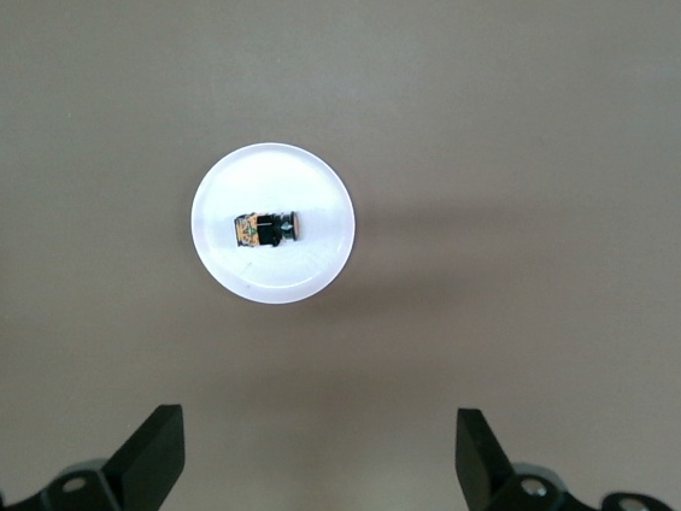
Where along the depth axis is the switch at (265,228), counting from the camera, in m? Round it. Answer: The depth is 0.52 m.
What's the distance from my viewpoint to the spot at (612,363), in m? Round it. Answer: Around 0.59 m.
Camera distance of the spot at (191,353), in m? Round it. Answer: Around 0.59 m.
Compared with the spot at (63,31), is the spot at (275,509) farther from the camera? (yes/no) Answer: yes
Please determine how far apart the switch at (265,228) and the spot at (612,363) are. Use m. Round it. Answer: Looks like 0.47 m.
In this picture, how far from the camera is the spot at (35,17), in m? Round it. Answer: The spot at (35,17) sits about 0.50 m away.
Camera distance of the spot at (409,60), in m? Round it. Answer: It's roughly 0.51 m from the lens.
depth of the spot at (515,7)
Use m. Round it. Answer: Somewhere near 0.50 m.
